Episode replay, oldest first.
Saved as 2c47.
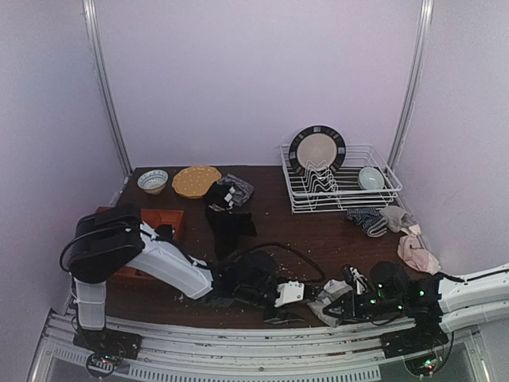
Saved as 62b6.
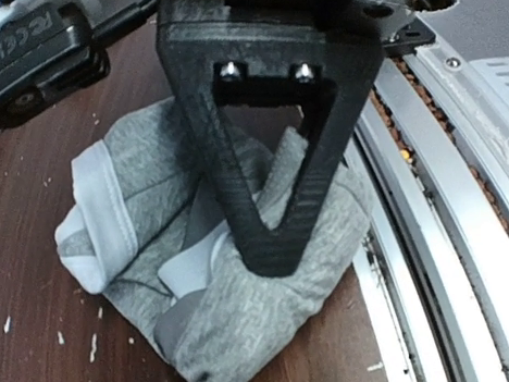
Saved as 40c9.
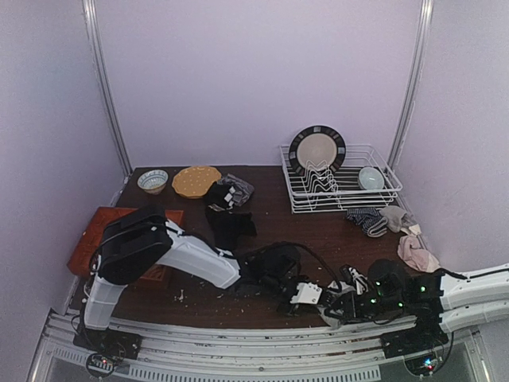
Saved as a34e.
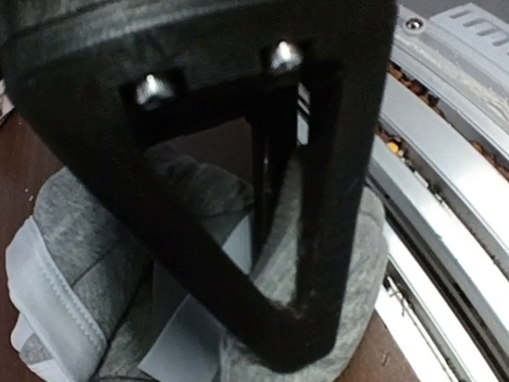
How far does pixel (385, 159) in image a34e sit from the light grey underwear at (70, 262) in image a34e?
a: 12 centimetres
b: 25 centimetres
a
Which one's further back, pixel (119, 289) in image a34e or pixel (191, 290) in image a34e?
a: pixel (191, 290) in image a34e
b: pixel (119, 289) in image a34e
b
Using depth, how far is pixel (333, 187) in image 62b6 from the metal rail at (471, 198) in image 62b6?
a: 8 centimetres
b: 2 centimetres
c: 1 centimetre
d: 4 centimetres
a
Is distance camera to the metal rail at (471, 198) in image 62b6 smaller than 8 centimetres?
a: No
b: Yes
a
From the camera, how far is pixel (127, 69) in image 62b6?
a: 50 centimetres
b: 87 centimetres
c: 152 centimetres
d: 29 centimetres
d
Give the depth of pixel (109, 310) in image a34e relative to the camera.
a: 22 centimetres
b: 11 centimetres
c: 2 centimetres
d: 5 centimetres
b
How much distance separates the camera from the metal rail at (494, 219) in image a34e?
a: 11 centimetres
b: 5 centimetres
a
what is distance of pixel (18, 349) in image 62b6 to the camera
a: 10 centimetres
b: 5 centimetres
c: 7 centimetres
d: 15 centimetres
d
